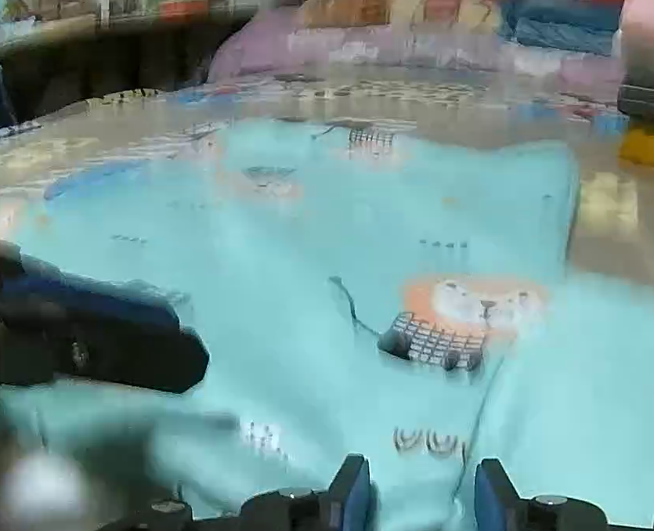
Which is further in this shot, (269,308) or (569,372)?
(269,308)

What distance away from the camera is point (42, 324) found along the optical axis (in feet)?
0.431

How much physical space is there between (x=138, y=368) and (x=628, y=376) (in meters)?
0.153

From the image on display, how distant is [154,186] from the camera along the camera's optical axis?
39.9 cm

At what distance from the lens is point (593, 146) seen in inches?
21.23

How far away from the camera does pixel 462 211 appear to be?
324 millimetres

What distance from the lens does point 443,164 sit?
41.8 centimetres

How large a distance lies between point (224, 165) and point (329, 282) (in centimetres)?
22.4

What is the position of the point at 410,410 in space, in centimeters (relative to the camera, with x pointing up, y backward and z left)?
(-4.3, -17.0, -2.5)

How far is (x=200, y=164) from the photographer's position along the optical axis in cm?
44.7

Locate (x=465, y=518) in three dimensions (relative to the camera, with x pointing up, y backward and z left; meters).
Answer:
(-0.064, -0.135, -0.034)

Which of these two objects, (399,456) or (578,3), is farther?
(578,3)

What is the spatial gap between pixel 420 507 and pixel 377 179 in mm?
278

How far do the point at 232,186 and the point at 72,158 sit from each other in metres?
0.313

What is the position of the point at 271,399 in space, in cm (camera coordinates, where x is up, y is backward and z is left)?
(-4.1, -17.9, 1.8)

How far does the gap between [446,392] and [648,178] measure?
36.2 cm

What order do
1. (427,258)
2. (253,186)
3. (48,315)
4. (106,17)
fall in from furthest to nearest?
1. (106,17)
2. (253,186)
3. (427,258)
4. (48,315)

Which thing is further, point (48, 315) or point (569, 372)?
point (569, 372)

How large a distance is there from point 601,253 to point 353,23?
4.477 ft

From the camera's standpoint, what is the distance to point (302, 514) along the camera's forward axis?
9.7cm

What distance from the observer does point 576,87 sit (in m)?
1.111

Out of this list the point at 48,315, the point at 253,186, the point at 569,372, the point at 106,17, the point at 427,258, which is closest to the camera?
the point at 48,315

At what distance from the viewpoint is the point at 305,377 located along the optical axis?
0.187 meters
